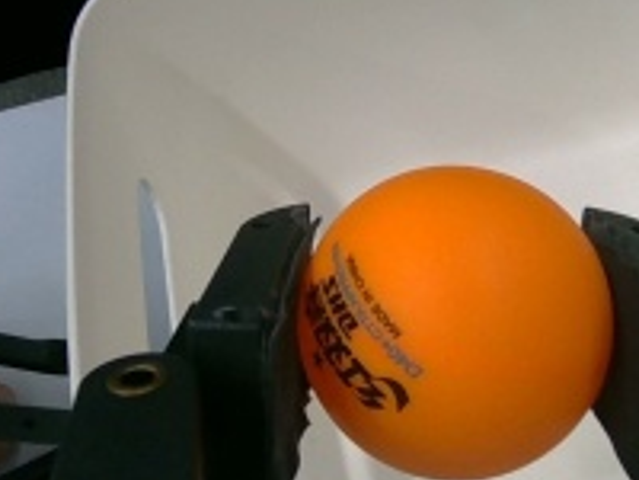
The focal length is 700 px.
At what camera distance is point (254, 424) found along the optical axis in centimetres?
6.5

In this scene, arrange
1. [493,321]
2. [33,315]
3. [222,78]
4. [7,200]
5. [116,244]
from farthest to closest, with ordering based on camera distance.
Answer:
[7,200] > [33,315] > [222,78] > [116,244] > [493,321]

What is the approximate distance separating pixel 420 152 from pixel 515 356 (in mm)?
244

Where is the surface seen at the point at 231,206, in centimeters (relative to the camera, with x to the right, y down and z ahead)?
(-3.3, -1.3, 27.3)

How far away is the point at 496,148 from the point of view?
306 millimetres

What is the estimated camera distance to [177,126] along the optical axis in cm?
23.8

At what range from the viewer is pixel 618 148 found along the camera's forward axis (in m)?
0.306

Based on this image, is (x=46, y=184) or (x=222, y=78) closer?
(x=222, y=78)

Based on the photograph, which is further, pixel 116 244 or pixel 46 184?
pixel 46 184

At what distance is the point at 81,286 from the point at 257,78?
0.402ft

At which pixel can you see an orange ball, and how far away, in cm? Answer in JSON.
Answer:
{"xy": [452, 321], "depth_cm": 6.3}

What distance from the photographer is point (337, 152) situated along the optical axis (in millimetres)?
292

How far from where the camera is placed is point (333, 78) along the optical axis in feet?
0.849

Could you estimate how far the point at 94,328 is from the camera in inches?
5.96

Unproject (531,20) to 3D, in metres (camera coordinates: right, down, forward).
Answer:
(0.081, -0.083, 0.255)

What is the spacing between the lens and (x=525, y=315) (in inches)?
2.53

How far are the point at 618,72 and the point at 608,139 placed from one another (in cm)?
3.4

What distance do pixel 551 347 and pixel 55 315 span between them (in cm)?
29.1
